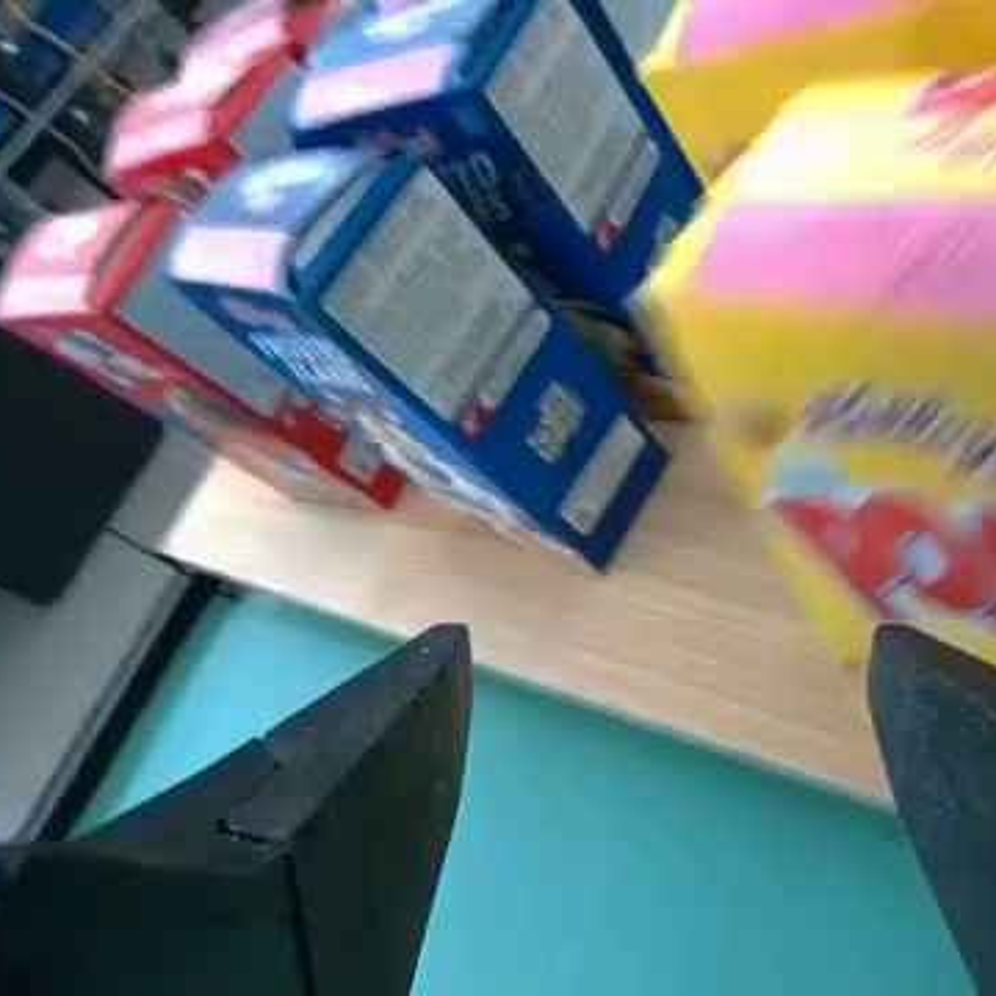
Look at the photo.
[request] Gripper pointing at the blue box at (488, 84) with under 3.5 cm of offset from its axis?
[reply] No.
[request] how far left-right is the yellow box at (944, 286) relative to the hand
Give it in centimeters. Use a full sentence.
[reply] In the left-right direction, the yellow box at (944, 286) is displaced from the claw by 2.3 cm right.
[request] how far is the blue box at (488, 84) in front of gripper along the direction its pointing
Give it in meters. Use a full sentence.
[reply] The forward offset of the blue box at (488, 84) from the gripper's fingertips along the approach axis is 0.110 m.
